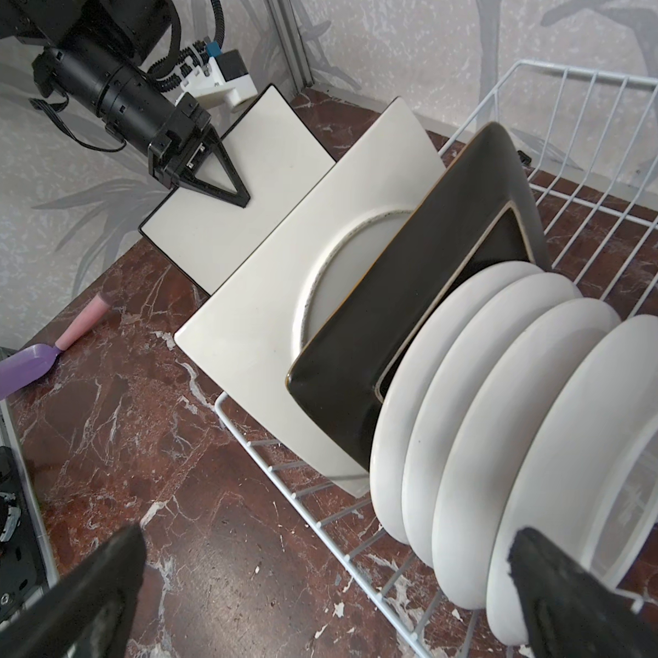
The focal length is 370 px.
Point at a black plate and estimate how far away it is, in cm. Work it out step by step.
Location: (472, 227)
Edges: (316, 423), (528, 184)
Size in pixels = sqrt((528 - 316)^2 + (423 - 184)^2) = 319 px
True size ≈ 19.1 cm
Distance from the camera = focal length * true size / size in pixels = 370 * 19.1 / 319 = 22.2 cm
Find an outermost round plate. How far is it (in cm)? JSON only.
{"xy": [436, 336], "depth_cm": 20.0}
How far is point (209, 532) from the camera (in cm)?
37.9
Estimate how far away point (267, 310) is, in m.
0.223
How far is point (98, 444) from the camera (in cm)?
47.0
